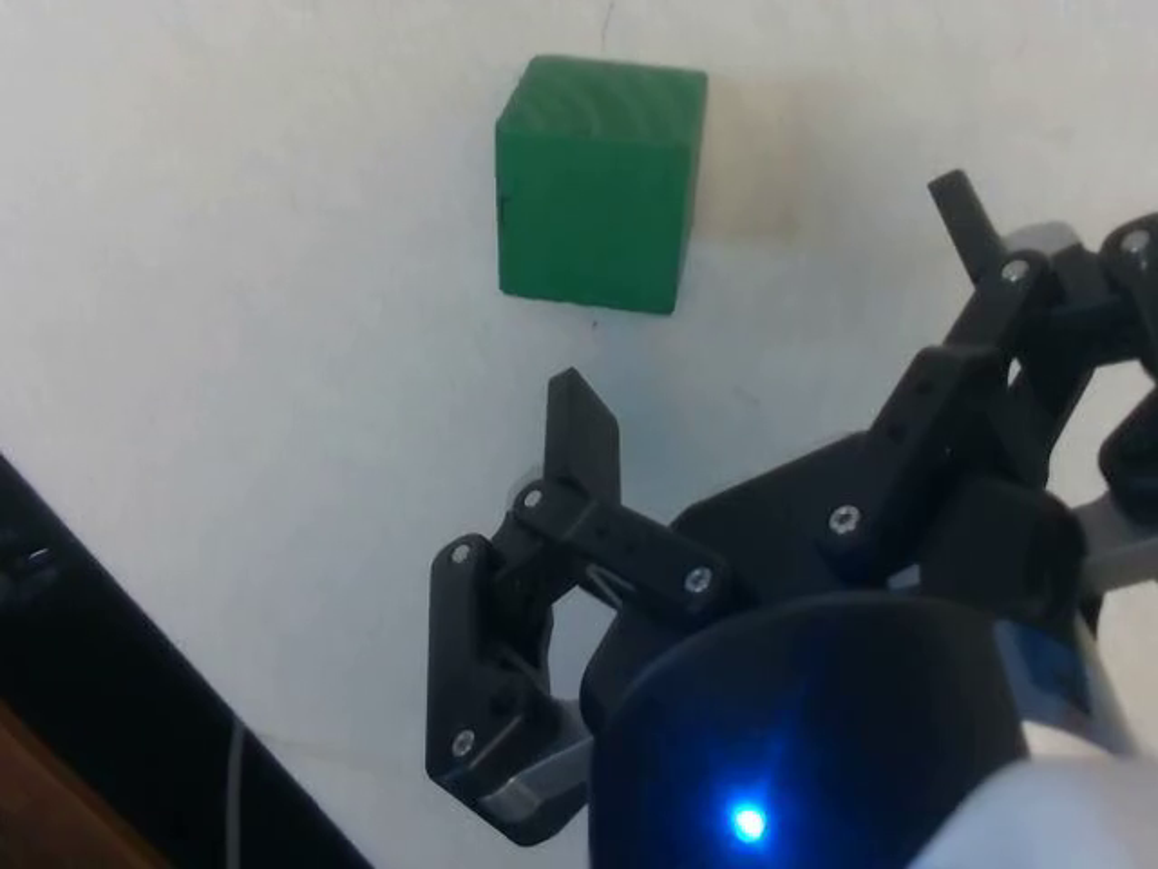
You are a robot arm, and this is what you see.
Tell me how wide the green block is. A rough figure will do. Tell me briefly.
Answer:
It measures about 5 cm.
